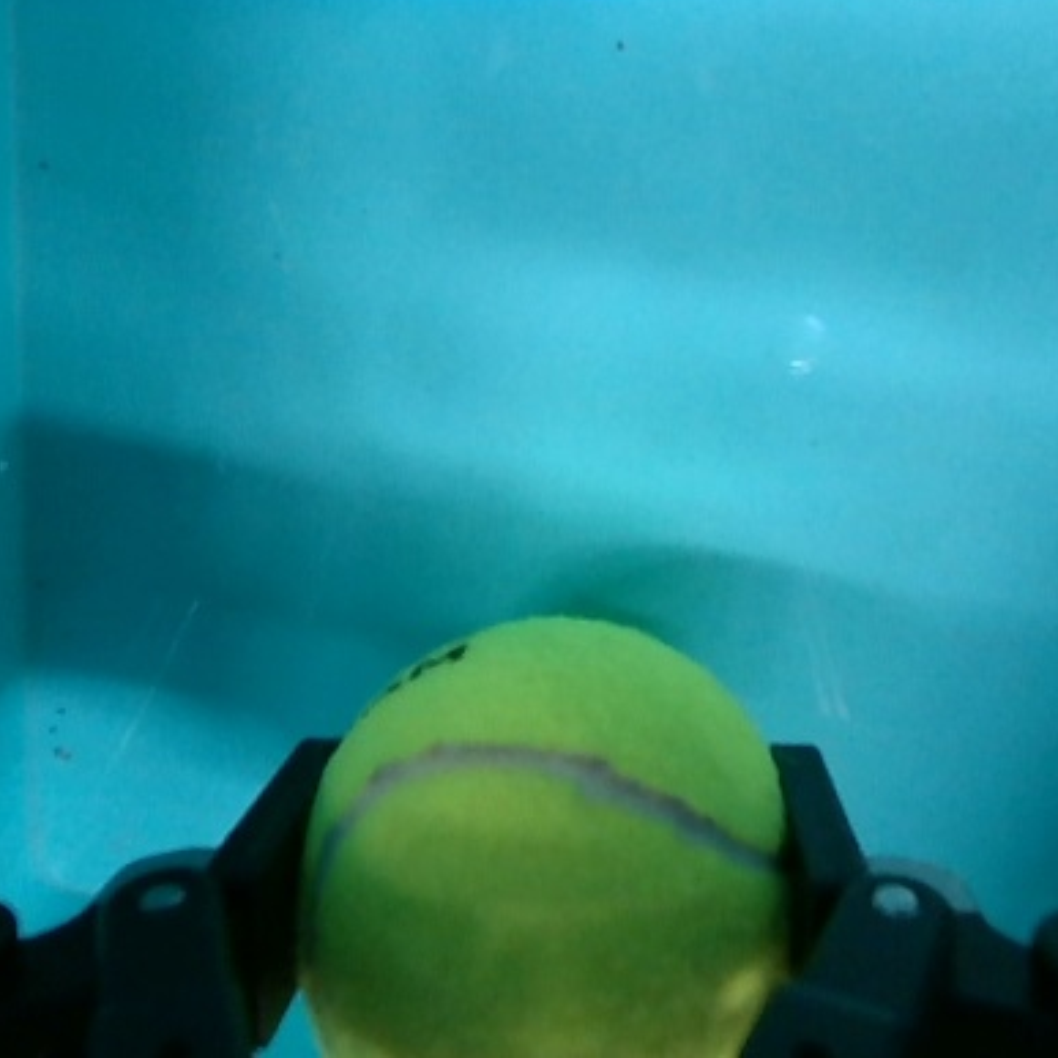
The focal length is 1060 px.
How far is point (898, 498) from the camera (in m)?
0.166
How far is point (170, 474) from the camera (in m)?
0.161
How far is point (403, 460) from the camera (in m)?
0.161
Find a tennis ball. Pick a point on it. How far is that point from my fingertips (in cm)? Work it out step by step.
Where the fingertips would meet: at (565, 791), depth ≈ 16.4 cm
Tennis ball: at (539, 867), depth ≈ 11.9 cm
Forward = object depth - fingertip depth = 11.9 - 16.4 = -4.5 cm
Right of the fingertips ≈ 0.0 cm
Down from the fingertips ≈ -0.8 cm
Total distance = √(forward² + right² + down²) = √((-4.5)² + 0.0² + (-0.8)²) = 4.6 cm
